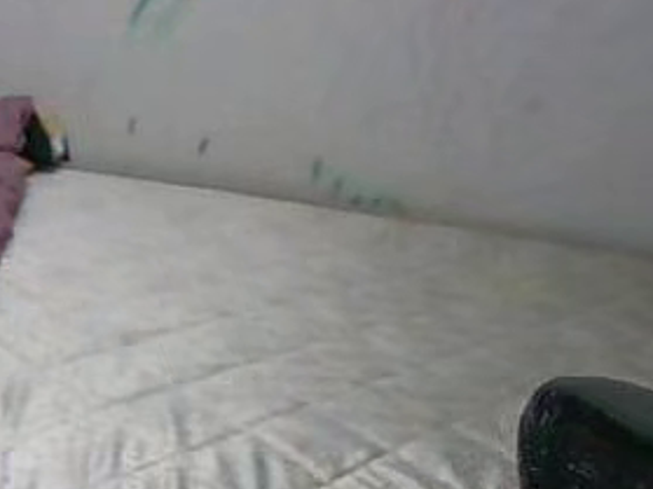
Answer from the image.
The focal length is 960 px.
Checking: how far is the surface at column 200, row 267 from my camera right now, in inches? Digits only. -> 47
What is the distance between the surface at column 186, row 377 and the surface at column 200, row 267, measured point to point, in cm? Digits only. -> 29
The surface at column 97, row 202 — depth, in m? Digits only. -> 1.36
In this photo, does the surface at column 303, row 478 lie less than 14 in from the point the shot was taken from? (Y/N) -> N
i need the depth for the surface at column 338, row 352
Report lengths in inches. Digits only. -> 42
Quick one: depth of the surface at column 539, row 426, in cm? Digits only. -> 10
